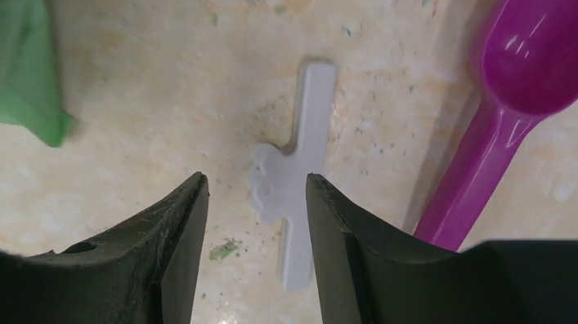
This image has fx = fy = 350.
what's the forward distance to the magenta scoop from the fingertips along the approach axis
Report lengths in cm.
About 7.2 cm.
can u tell if the magenta scoop is left or right of gripper
Right, judging by the image.
